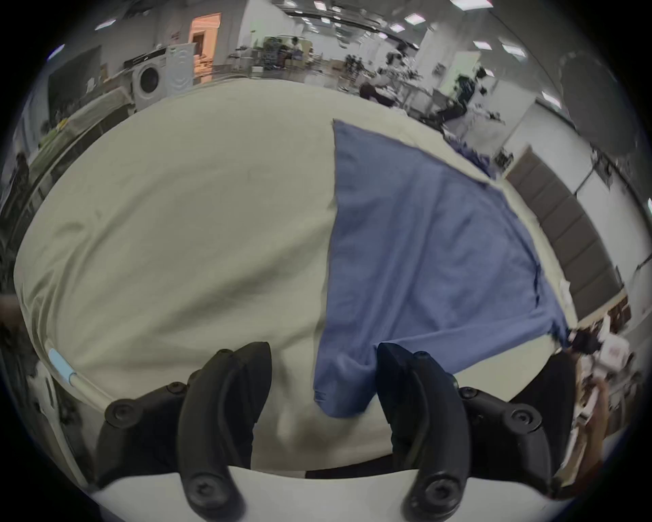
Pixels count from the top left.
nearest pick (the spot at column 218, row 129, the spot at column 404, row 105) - the spot at column 218, row 129
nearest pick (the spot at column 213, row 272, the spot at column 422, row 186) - the spot at column 213, row 272
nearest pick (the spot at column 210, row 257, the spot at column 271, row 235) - the spot at column 210, row 257
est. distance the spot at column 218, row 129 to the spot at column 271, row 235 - 24 centimeters
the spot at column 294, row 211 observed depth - 16 centimeters
